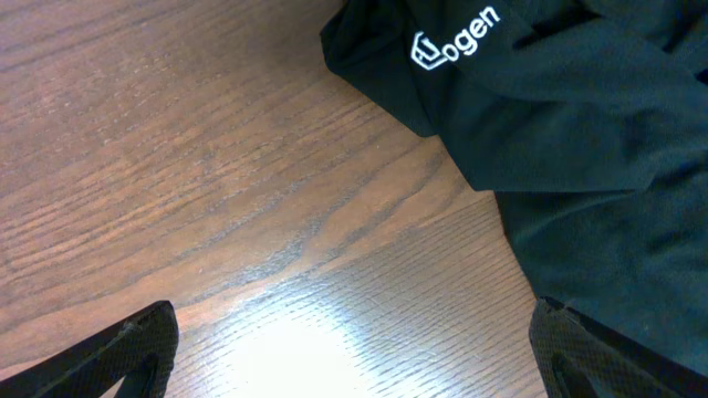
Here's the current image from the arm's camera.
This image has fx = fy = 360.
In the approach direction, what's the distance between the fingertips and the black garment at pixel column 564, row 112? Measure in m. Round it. 0.14
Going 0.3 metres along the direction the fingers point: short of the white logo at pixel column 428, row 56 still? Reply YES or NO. NO
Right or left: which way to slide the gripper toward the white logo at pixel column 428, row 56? right
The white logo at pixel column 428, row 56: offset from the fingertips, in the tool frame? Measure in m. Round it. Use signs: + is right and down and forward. [0.04, -0.06, 0.14]
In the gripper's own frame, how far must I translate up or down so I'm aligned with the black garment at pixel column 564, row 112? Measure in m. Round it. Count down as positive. -0.03
